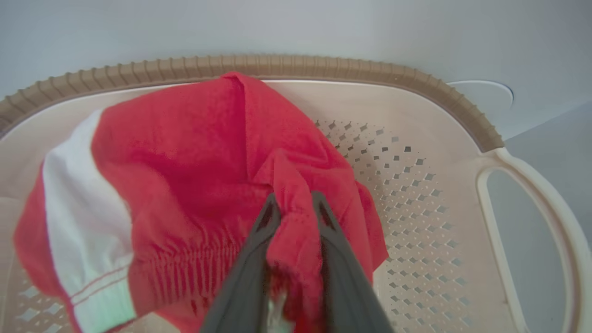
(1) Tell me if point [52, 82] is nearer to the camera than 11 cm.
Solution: No.
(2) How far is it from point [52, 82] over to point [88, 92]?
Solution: Somewhere around 2.4 cm.
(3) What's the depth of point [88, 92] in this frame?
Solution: Roughly 13.9 cm.
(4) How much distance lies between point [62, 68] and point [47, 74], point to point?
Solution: That's roughly 1.5 cm.
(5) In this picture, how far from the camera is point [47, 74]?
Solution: It's roughly 13.3 cm from the lens.
